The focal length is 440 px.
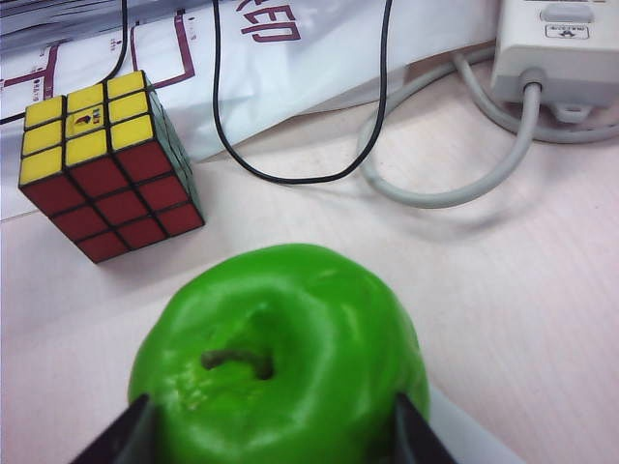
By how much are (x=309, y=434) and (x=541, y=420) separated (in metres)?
0.103

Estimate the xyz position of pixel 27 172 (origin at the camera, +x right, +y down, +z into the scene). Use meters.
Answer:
(-0.117, -0.024, 0.179)

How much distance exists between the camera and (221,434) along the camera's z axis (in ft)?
0.277

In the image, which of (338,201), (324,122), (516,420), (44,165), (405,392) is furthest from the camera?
(324,122)

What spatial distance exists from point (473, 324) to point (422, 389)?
0.073m

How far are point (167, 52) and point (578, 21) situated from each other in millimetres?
229

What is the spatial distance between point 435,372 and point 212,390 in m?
0.098

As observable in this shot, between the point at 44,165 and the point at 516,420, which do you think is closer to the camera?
the point at 516,420

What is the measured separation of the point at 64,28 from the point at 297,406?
33.5cm

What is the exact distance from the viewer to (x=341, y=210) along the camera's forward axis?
0.218m

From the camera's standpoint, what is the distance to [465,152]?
229 millimetres

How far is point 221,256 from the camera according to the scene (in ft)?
0.694

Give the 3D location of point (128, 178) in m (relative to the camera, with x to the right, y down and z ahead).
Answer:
(-0.080, -0.022, 0.189)

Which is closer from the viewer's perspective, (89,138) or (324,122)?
(89,138)

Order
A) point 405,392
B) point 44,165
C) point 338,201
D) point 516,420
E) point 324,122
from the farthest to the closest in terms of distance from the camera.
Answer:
point 324,122 → point 338,201 → point 44,165 → point 516,420 → point 405,392

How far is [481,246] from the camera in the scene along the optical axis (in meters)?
0.193

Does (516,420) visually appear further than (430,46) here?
No

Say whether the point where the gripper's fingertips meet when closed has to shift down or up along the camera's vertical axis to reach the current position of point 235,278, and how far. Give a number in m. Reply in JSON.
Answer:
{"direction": "up", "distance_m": 0.025}

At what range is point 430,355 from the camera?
0.167 metres

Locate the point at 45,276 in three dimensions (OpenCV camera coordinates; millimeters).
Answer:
(-134, 23, 220)

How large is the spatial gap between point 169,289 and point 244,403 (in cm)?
12.6

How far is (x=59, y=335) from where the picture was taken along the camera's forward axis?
19.8 cm

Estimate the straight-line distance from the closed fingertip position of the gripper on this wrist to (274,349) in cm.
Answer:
1.1

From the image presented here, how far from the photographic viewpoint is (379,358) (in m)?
0.094

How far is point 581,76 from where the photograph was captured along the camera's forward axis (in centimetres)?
20.2

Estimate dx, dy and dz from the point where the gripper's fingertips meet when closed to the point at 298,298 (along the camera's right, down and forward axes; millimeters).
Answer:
(5, -21, 6)

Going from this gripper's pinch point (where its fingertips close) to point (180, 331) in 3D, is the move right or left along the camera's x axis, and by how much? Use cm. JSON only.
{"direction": "left", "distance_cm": 2.2}
